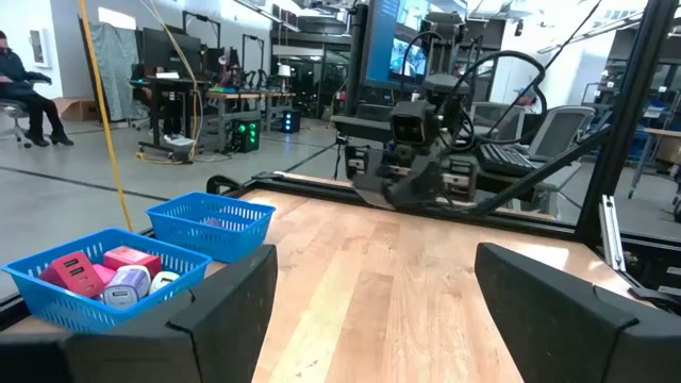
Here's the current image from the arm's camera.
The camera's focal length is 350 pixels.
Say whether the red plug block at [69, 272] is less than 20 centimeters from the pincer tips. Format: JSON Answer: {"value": false}
